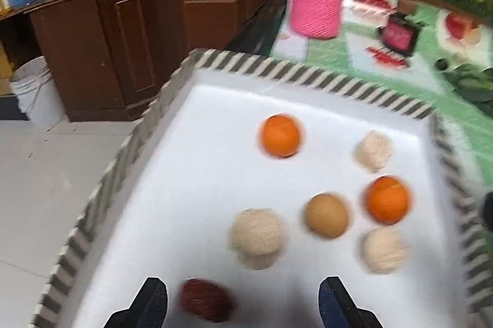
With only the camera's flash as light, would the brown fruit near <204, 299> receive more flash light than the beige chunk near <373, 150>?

yes

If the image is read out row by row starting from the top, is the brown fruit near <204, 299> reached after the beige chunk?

yes

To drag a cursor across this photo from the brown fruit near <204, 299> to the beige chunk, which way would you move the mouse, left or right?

right

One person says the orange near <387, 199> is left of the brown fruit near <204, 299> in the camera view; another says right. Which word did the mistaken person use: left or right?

left

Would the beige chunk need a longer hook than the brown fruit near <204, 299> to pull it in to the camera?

yes

